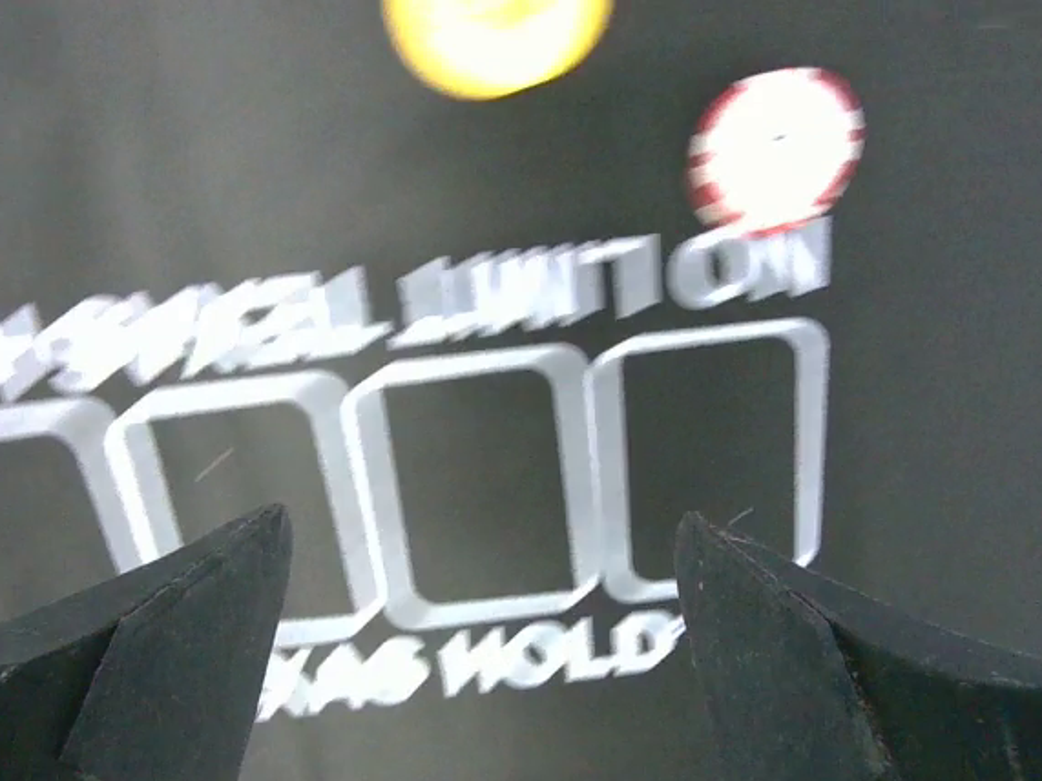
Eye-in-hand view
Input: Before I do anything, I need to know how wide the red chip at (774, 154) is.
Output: roughly 5.2 centimetres
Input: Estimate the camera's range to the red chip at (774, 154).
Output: roughly 21.0 centimetres
